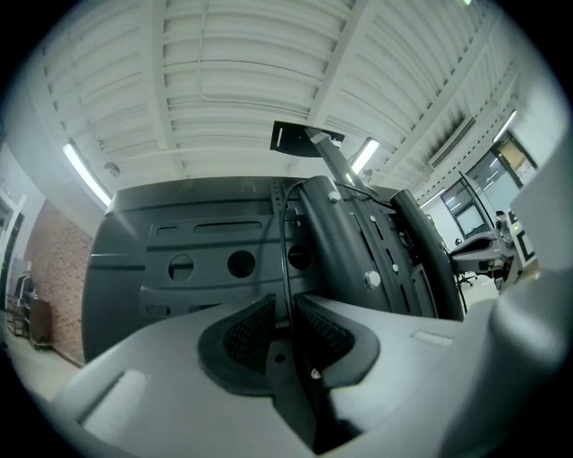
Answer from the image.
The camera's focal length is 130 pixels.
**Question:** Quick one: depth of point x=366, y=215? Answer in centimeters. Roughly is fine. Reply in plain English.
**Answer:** The camera sees point x=366, y=215 at a depth of 21 cm.

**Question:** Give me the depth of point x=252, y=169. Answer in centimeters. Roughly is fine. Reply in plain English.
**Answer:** Relative to the camera, point x=252, y=169 sits at a depth of 169 cm.

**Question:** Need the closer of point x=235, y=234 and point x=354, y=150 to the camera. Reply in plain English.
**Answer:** Measured from the camera, the closer of point x=235, y=234 and point x=354, y=150 is point x=235, y=234.

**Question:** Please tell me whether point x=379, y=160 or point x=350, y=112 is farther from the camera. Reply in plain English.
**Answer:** Of the pair point x=379, y=160 and point x=350, y=112, the one farther out is point x=379, y=160.

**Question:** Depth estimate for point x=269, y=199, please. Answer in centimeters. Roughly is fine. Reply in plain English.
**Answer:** Measured from the camera, point x=269, y=199 is 31 cm away.

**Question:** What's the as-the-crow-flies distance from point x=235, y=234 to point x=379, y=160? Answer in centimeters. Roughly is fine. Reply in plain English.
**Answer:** Taking depth into account, point x=235, y=234 and point x=379, y=160 are 267 cm apart.

